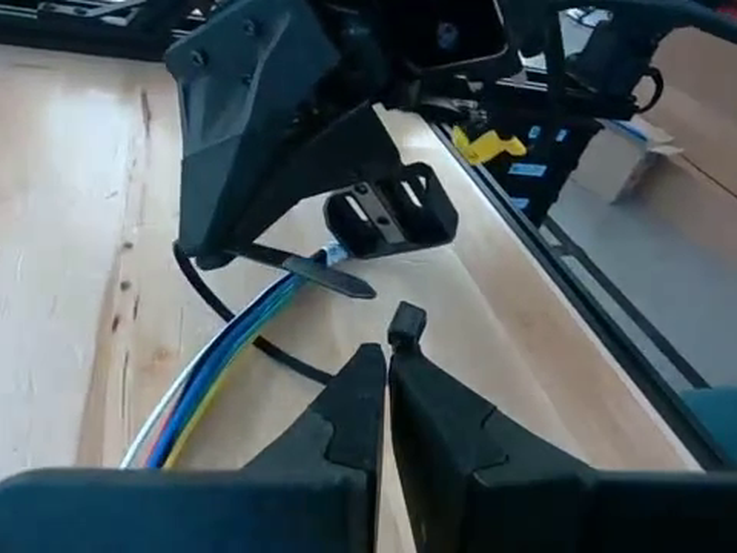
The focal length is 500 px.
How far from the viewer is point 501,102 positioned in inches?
19.28

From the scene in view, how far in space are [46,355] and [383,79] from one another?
0.155 metres

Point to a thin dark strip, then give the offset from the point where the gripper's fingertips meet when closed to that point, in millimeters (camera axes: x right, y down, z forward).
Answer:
(286, 357), offset (-35, 12, 85)

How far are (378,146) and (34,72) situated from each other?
279mm

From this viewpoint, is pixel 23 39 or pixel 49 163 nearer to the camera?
pixel 49 163

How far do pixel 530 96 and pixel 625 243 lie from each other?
1.805 meters

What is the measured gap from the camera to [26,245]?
20.4 centimetres

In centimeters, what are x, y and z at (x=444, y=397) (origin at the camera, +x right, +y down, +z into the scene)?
(1.2, 1.9, 7.9)

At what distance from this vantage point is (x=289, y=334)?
0.206m

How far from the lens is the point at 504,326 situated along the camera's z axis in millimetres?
245

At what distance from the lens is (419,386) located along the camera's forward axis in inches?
3.25

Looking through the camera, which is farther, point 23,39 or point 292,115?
point 23,39

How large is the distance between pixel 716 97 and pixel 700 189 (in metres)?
0.362

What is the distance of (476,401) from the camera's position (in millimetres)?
77

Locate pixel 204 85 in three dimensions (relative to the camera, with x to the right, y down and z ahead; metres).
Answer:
(-0.054, -0.064, 0.162)

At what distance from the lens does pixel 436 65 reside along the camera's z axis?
18.3 centimetres

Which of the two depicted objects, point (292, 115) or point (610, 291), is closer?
point (292, 115)

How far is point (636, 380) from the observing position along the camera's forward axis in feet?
0.786
